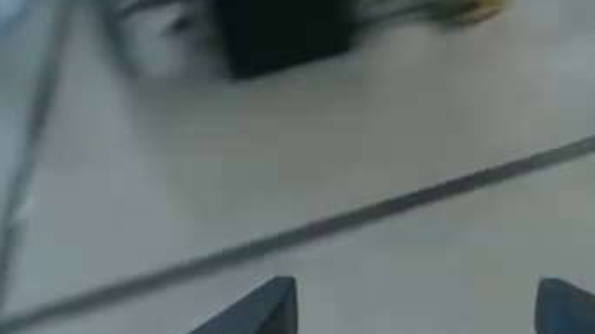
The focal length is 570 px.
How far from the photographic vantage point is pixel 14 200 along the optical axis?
85.36 inches

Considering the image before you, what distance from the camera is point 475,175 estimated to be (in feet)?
5.760

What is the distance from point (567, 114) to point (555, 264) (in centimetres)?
73.6

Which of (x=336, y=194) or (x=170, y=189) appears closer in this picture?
(x=336, y=194)

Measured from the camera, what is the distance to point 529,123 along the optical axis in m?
1.924

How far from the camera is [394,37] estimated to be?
8.662 ft

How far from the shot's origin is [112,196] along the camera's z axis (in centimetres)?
206.8

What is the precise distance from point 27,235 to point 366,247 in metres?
1.157

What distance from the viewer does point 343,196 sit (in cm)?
180.8

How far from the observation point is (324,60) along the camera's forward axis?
2562mm

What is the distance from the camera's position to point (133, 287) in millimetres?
1670

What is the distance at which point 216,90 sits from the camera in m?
2.533

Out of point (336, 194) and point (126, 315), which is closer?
point (126, 315)

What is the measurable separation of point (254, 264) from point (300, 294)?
190mm

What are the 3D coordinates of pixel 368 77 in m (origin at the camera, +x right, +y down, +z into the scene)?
(0.303, -0.372, 2.385)

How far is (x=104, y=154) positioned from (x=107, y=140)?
90mm

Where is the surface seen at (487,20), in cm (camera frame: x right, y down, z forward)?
(89.6, -69.2, 262.1)

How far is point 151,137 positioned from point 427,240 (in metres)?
1.249

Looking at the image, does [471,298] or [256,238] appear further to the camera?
[256,238]

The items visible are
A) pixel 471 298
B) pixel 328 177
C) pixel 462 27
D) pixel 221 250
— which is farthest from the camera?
pixel 462 27

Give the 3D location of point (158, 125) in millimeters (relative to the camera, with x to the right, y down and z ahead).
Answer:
(-553, -166, 2395)

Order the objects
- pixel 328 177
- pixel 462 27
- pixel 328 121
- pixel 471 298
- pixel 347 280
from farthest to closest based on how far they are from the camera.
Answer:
pixel 462 27, pixel 328 121, pixel 328 177, pixel 347 280, pixel 471 298

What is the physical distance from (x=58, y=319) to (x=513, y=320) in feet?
4.009
